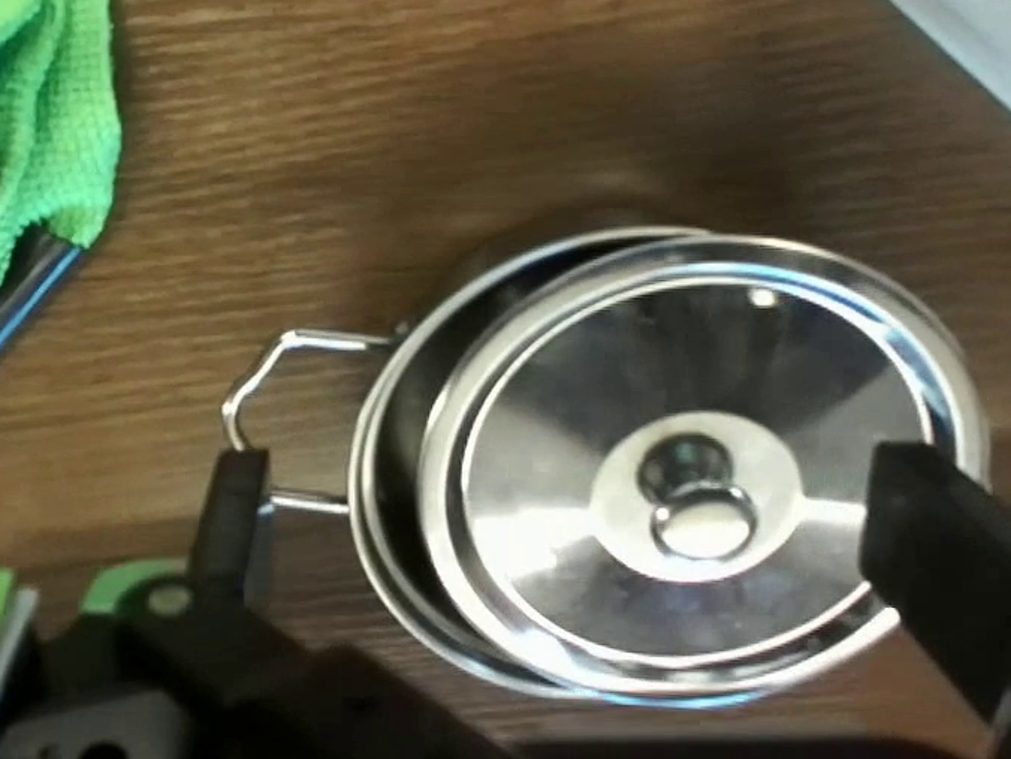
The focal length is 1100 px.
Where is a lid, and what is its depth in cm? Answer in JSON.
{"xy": [670, 406], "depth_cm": 17.7}
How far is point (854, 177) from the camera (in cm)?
20.7
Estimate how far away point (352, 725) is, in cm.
9.0
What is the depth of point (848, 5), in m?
0.192
